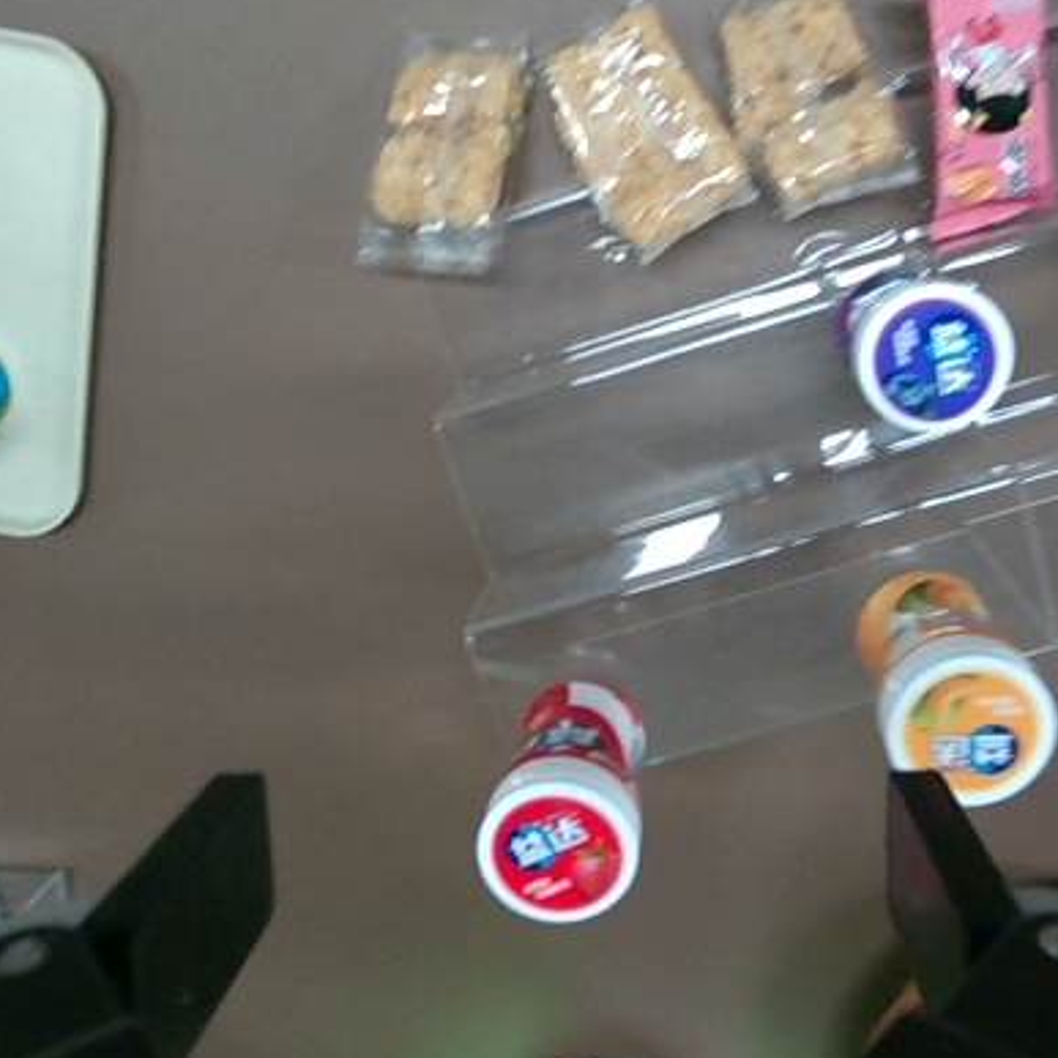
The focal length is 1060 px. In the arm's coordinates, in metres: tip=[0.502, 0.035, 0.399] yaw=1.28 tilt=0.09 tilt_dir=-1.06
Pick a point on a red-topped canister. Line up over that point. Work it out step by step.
Red-topped canister: pixel (561, 826)
Spot straight below the gripper: (688, 370)
Gap right in the picture: about -0.035 m
Gap up in the picture: about -0.119 m
Picture right, in the arm's axes = (cos(yaw), sin(yaw)) = (cos(1.28), sin(1.28)) = (0.287, 0.958)
Picture up, in the arm's axes = (-sin(yaw), cos(yaw)) = (-0.958, 0.287)
Move = gap right * picture right + gap up * picture up = -0.035 * (0.287, 0.958) + (-0.119) * (-0.958, 0.287) = (0.104, -0.068) m
Target = tip + move = (0.502, 0.035) + (0.104, -0.068) = (0.606, -0.033) m
Length of the move = sqrt(0.104^2 + (-0.068)^2) = 0.124 m
Lined up to begin with (within 0.02 m)? 0.124 >= 0.02, so no
